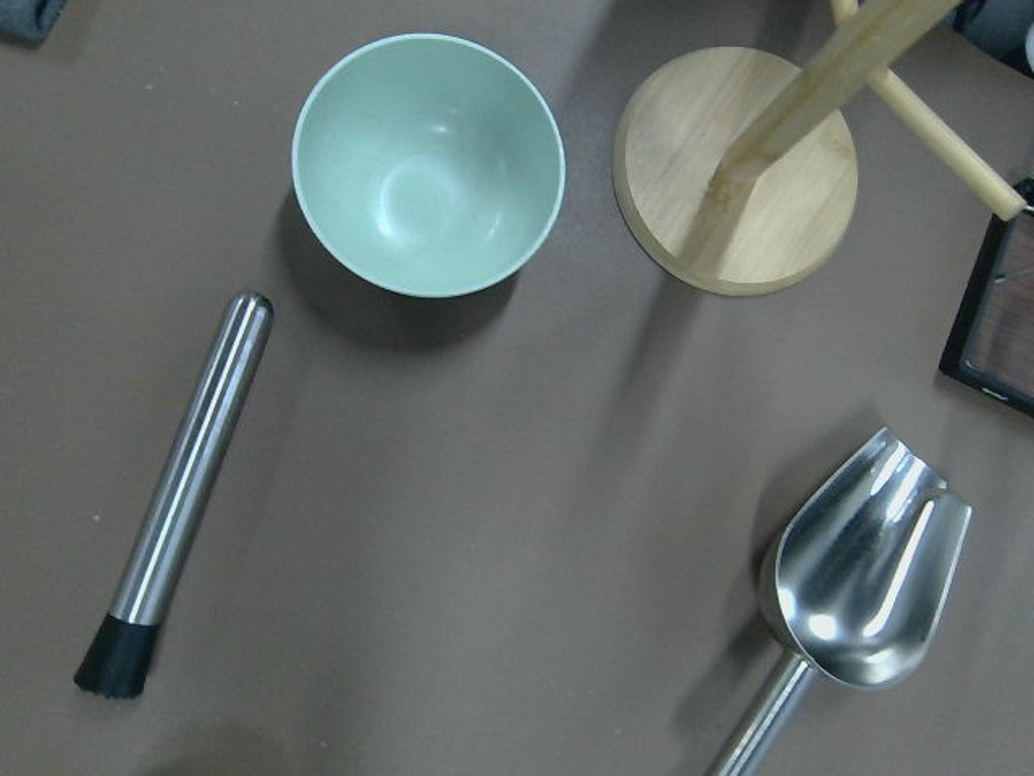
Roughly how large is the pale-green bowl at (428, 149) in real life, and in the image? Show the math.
True size ≈ 13.3 cm
Edges: (293, 165), (563, 165)
Size in the image = 563 − 293 = 270 px
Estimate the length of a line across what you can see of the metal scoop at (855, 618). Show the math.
True size ≈ 9.5 cm
Edges: (760, 590), (930, 640)
Size in the image = √((930 − 760)² + (640 − 590)²) = 177 px
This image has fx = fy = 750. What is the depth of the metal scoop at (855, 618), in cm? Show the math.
Depth = focal length × true size ÷ size in the image = 750 × 9.5 ÷ 177 = 40.3 cm
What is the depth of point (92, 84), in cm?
40.9
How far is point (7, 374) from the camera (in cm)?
38.7
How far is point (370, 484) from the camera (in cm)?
40.6
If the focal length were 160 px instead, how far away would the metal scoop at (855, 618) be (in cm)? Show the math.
Depth = focal length × true size ÷ size in the image = 160 × 9.5 ÷ 177 = 8.6 cm
